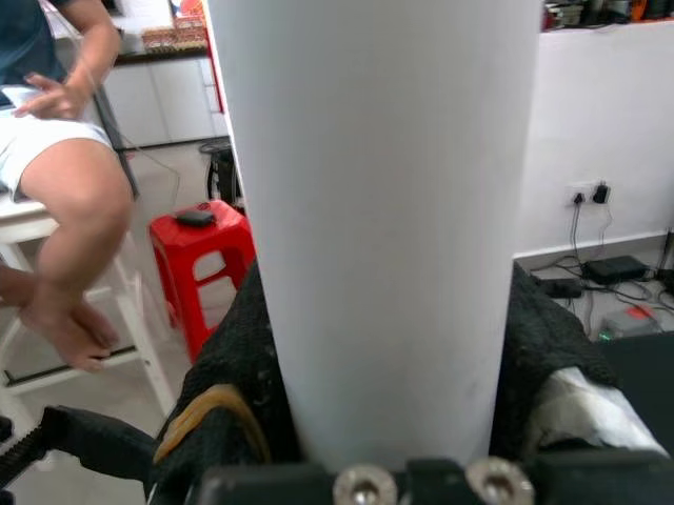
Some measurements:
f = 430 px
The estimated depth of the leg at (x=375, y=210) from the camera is 5.8 cm.
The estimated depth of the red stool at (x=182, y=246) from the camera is 112.6 cm.
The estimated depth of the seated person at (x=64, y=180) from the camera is 74.8 cm.
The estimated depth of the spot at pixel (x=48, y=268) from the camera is 77.3 cm.
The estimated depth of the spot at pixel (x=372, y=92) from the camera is 5.1 cm.
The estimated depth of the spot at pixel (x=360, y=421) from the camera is 5.9 cm.
